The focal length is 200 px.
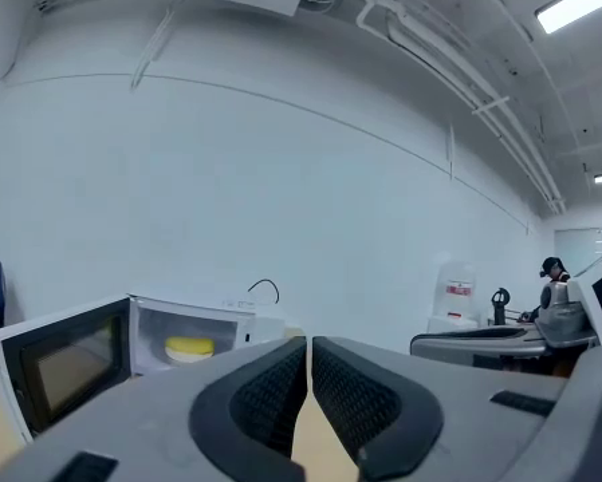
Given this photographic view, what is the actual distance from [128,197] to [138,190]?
6.5cm

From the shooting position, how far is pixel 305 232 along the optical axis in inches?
43.58

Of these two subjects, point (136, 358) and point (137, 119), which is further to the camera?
point (137, 119)

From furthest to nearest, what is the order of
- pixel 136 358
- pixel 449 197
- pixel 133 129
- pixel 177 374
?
pixel 449 197
pixel 133 129
pixel 136 358
pixel 177 374

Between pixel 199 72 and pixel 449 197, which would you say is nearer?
pixel 199 72

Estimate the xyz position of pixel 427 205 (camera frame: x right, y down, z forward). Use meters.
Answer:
(0.999, -0.281, 1.439)

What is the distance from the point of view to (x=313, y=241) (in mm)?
1120

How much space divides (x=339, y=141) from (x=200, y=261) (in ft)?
3.58

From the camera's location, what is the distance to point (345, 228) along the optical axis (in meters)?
1.19

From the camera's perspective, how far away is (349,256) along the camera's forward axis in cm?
119.0

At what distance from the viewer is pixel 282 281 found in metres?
1.05

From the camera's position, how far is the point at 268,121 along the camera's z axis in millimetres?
1074

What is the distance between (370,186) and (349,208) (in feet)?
0.77

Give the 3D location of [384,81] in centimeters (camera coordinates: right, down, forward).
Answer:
(71.2, -137.9, 139.1)

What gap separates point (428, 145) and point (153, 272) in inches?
85.84

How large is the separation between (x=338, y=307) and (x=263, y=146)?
40.21 inches

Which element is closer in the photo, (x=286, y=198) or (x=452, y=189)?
(x=286, y=198)

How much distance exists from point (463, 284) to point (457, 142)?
1491mm

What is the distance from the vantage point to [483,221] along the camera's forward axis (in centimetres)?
175.5

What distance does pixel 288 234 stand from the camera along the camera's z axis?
107.9cm

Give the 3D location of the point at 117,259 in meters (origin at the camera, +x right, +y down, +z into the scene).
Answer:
(-0.900, 0.092, 0.795)

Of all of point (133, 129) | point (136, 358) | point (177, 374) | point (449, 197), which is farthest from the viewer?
point (449, 197)

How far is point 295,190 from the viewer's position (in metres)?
1.10
